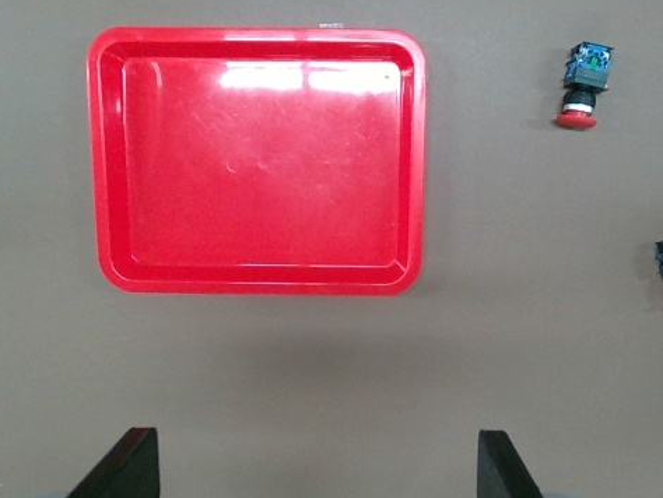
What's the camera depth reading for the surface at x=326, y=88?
Somewhere near 54.8 cm.

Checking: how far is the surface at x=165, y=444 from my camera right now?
The surface at x=165, y=444 sits about 63.2 cm away.

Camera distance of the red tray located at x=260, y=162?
Close to 56.5 cm.

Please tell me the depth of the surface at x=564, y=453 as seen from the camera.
It's roughly 61.3 cm from the lens.

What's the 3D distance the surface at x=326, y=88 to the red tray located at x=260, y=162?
Best guess: 10.2 cm.

